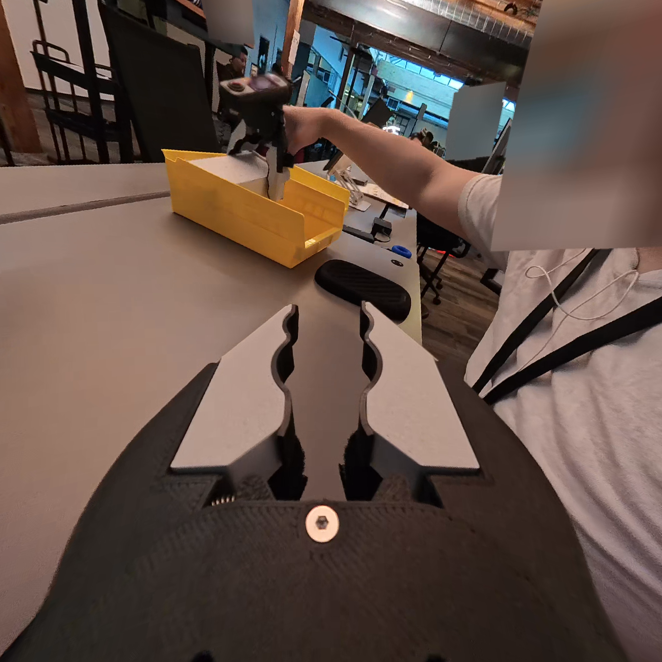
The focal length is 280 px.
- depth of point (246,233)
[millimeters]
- Around 493mm.
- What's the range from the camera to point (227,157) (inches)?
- Around 21.0in.
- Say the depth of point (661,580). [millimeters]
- Around 180mm.
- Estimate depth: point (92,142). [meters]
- Around 2.717m.
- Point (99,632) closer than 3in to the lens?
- Yes.
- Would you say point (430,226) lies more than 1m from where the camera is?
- Yes.
